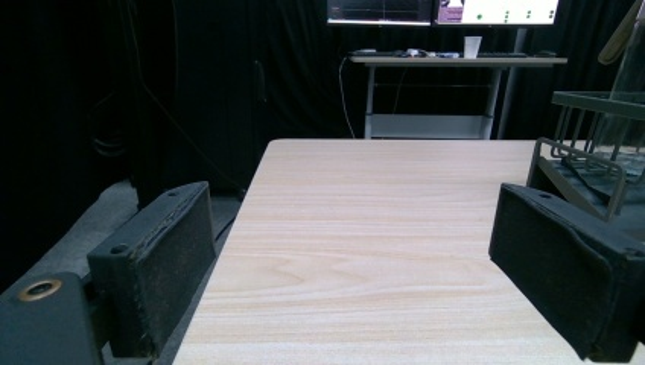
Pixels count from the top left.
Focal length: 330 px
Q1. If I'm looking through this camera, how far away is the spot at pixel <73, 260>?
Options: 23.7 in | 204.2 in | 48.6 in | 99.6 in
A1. 48.6 in

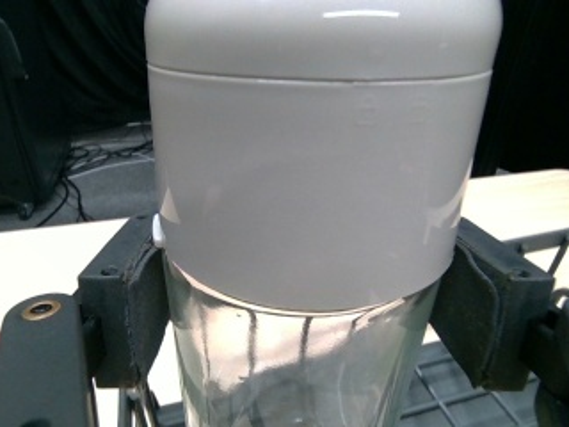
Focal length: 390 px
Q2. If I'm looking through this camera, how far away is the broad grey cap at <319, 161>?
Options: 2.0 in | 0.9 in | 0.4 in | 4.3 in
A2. 2.0 in

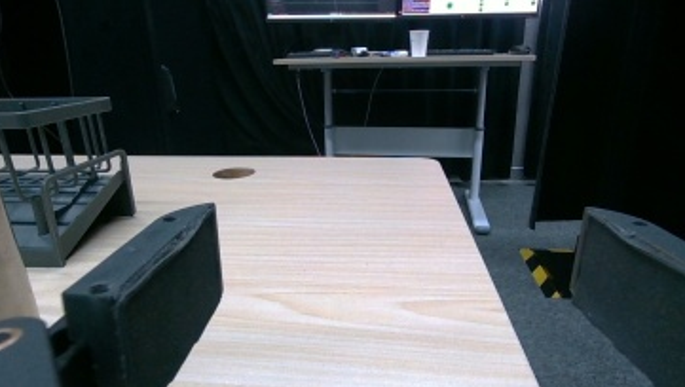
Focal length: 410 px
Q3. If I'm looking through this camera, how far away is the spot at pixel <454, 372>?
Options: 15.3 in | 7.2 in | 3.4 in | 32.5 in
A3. 7.2 in

